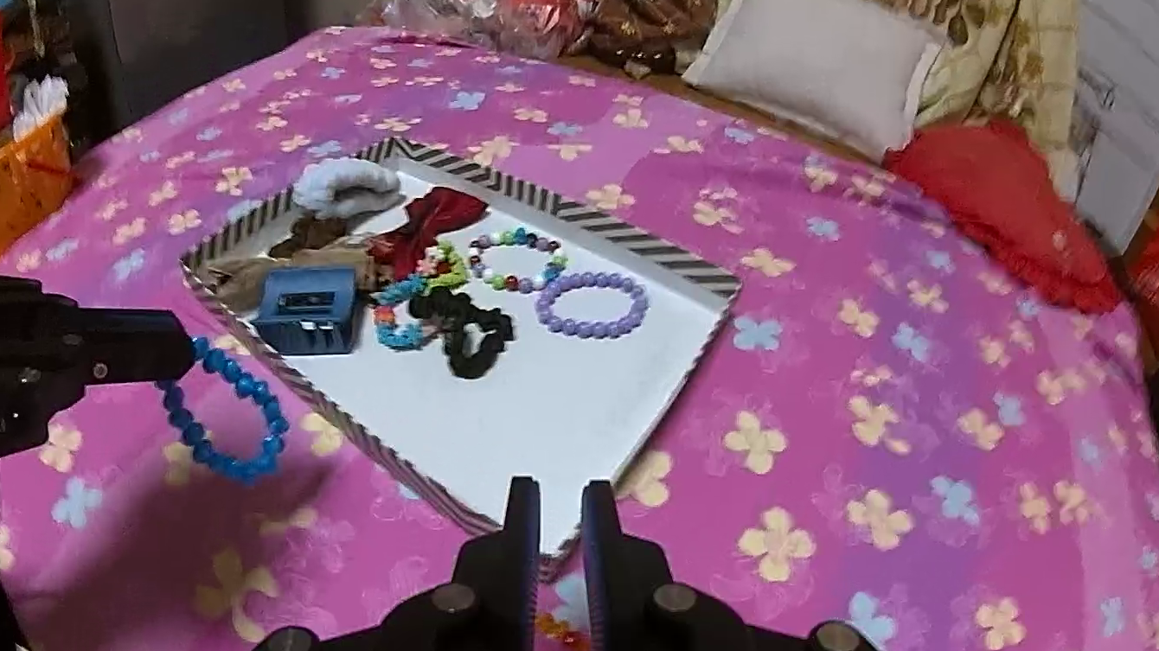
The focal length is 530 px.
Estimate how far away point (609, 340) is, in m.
0.330
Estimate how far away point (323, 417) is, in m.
0.274
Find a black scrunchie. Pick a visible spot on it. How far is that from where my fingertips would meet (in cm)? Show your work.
Where the fingertips would meet: at (555, 504), depth ~ 12.9 cm
Black scrunchie: at (452, 310), depth ~ 30.9 cm
Ahead = object depth - fingertip depth = 30.9 - 12.9 = 18.0 cm
Right of the fingertips ~ -5.9 cm
Down from the fingertips ~ -6.5 cm
Total distance = sqrt(ahead**2 + right**2 + down**2) = sqrt(18.0**2 + (-5.9)**2 + (-6.5)**2) = 20.0 cm
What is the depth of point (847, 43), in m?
0.695
